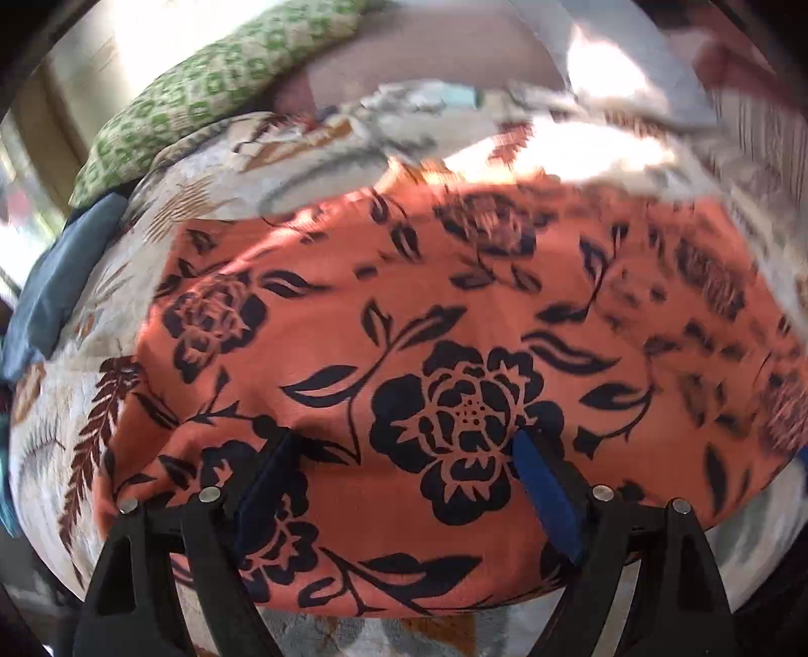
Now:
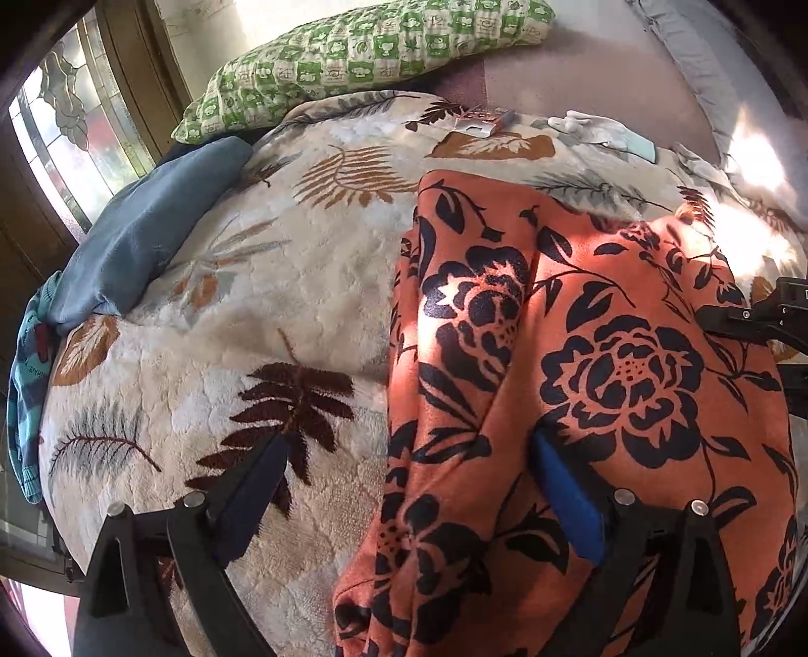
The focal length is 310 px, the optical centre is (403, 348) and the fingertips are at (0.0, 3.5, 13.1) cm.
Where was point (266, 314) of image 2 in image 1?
[112, 331]
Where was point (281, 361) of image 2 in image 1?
[110, 357]
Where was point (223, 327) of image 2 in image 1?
[90, 346]
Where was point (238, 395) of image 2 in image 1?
[95, 386]
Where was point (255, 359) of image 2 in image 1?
[99, 360]
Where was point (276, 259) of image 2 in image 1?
[125, 291]
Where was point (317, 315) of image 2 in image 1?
[136, 323]
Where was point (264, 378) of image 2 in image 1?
[105, 371]
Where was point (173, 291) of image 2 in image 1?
[74, 331]
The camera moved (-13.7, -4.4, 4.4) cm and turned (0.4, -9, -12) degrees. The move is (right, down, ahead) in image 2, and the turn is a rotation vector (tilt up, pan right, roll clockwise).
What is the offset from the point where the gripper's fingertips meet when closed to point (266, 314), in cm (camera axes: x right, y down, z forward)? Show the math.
Same point in image 1: (112, 331)
Lens distortion: too large to triangulate
Depth ~ 18.6 cm
Right of the camera ~ -8.8 cm
Down from the camera ~ -2.2 cm
Offset = (right, down, depth) - fingertips = (-8.8, -2.2, 18.6) - (0.0, 3.5, 13.1) = (-8.8, -5.7, 5.5) cm
Is that point where the fingertips would close? no
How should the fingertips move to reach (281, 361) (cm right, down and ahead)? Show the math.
Same point in image 1: (110, 357)
Lens distortion: too large to triangulate
Depth ~ 15.5 cm
Right of the camera ~ -6.4 cm
Down from the camera ~ 0.7 cm
Offset = (right, down, depth) - fingertips = (-6.4, 0.7, 15.5) - (0.0, 3.5, 13.1) = (-6.4, -2.8, 2.4) cm
Is that point where the fingertips would close? no
